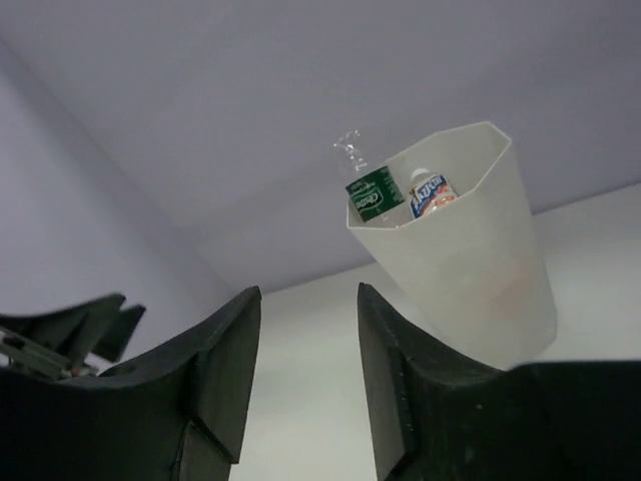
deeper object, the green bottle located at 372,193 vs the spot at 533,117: The spot at 533,117.
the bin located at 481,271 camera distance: 43.7 cm.
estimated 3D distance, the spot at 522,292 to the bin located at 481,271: 8.6 cm.
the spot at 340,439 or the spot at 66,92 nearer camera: The spot at 340,439.
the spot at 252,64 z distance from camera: 74.0 cm.
